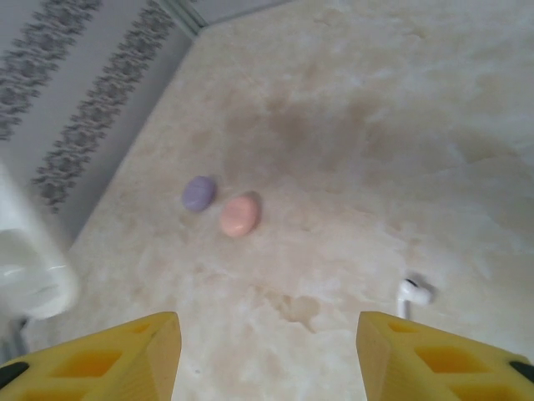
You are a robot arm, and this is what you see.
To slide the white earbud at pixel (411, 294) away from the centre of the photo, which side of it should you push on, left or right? Left.
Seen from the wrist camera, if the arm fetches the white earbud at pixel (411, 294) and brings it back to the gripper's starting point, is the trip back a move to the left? Yes.
